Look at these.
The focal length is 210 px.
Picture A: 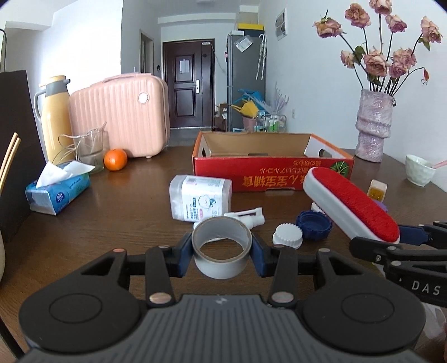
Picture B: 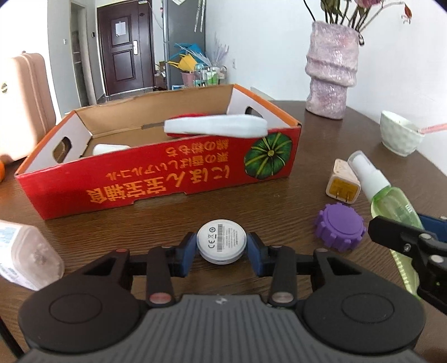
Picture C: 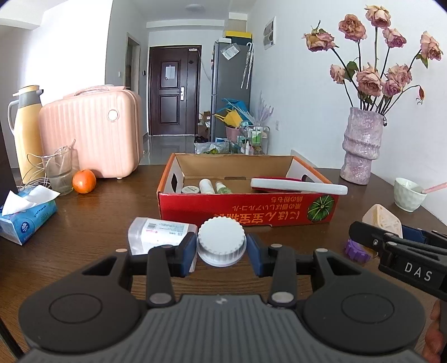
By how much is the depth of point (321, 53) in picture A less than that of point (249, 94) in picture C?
172.1 cm
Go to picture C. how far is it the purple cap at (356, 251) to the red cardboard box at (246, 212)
19.9 cm
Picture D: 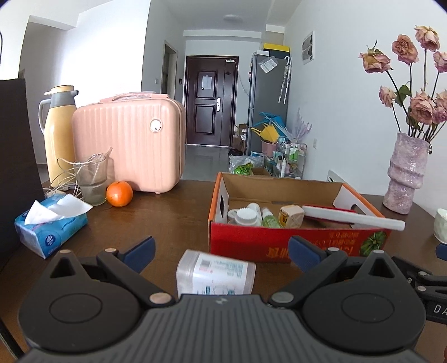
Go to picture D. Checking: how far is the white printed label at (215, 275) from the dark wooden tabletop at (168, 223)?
22.3 cm
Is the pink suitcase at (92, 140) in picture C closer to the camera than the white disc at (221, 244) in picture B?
No
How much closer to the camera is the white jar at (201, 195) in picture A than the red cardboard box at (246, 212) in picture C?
6.2 cm
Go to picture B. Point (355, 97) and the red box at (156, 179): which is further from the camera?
Point (355, 97)
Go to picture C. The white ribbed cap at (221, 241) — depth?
14.0 cm
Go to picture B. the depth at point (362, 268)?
7.1 cm
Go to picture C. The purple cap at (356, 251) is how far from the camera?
27.5 cm
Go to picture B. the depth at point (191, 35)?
225.3 cm
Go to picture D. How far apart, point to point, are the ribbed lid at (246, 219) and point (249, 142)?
281.4 cm
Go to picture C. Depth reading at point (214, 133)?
310.5 cm
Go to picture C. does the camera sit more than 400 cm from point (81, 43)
No
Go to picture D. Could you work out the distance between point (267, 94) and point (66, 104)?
277.9 cm
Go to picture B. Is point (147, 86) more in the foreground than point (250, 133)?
No
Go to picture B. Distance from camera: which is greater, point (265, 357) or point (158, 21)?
Point (158, 21)
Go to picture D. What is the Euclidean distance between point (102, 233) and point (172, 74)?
403.5 cm
